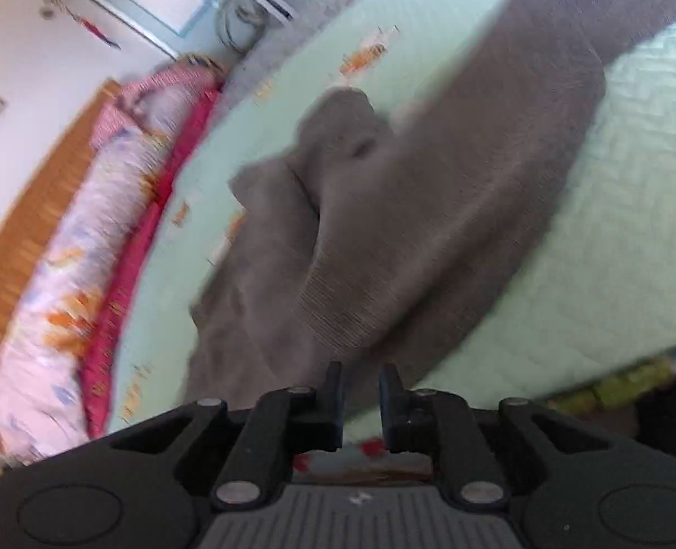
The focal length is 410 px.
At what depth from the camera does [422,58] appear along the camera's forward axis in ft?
1.531

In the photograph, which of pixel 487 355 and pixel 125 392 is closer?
pixel 487 355

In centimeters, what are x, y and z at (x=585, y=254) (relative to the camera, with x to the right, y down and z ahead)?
(13.9, -1.1, 20.4)

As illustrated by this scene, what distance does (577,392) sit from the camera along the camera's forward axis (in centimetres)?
18.0

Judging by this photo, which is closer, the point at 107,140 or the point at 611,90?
the point at 611,90

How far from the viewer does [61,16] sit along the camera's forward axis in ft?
5.544

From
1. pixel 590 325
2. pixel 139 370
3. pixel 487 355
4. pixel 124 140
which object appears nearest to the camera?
pixel 590 325

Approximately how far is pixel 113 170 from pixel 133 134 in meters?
0.175

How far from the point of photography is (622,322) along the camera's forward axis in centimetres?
17.1

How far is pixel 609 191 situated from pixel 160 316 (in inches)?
28.48

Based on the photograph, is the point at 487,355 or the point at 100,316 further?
the point at 100,316

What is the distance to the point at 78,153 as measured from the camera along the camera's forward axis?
146.3 centimetres

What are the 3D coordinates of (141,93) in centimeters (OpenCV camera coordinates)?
(-74.5, -67.5, 132.8)

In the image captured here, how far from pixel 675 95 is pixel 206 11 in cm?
270.0

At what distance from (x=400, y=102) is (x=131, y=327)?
29.14 inches

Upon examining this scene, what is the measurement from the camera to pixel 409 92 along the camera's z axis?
1.460 feet

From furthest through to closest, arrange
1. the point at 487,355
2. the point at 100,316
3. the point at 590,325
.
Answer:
the point at 100,316, the point at 487,355, the point at 590,325

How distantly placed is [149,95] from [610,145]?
154.9 centimetres

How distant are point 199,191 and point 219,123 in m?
0.438

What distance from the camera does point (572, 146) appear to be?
0.231 m

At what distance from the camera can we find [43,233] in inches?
48.88

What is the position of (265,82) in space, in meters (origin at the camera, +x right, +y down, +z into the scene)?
(-0.204, -0.523, 1.037)

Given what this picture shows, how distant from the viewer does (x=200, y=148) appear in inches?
46.94
